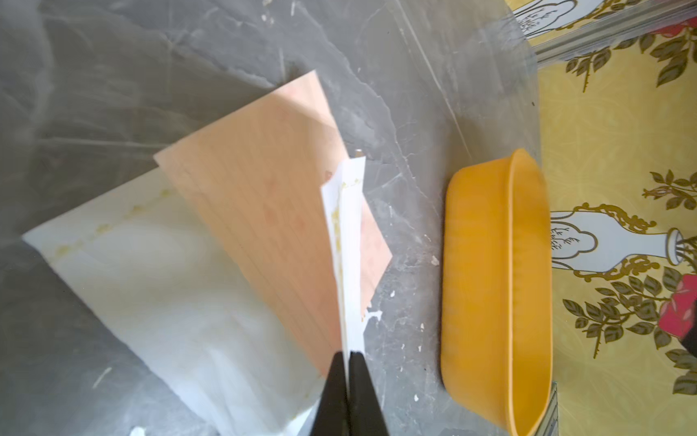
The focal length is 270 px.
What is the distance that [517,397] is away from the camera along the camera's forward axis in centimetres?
29.2

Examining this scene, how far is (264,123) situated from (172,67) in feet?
0.14

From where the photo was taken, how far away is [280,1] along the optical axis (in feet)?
0.49

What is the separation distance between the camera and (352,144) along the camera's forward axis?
0.19 m

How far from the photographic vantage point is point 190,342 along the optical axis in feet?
0.38

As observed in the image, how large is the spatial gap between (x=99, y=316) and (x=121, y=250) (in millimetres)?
22

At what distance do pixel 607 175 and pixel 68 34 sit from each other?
0.82 meters

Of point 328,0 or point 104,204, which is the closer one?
point 104,204

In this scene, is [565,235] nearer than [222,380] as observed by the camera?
No

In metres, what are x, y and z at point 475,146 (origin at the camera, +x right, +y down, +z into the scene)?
(0.160, -0.085, 0.346)

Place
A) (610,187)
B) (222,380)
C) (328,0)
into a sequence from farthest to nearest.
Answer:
(610,187), (328,0), (222,380)

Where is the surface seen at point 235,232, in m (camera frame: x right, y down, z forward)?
(-0.053, 0.006, 0.128)

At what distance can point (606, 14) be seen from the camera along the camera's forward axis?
0.56 m

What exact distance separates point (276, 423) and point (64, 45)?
0.568ft

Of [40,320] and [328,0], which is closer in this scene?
[40,320]

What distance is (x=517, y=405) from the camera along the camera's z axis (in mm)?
281

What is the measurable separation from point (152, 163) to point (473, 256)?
23.8cm

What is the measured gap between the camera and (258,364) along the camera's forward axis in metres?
0.14

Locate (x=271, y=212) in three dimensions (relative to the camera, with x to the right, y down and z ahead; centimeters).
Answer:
(-4.0, -0.3, 14.0)

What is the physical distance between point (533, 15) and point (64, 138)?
0.76 meters

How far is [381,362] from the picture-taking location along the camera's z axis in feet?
0.67

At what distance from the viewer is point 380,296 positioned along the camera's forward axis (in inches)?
8.09

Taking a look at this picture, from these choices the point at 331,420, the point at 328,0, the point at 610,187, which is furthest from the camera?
the point at 610,187
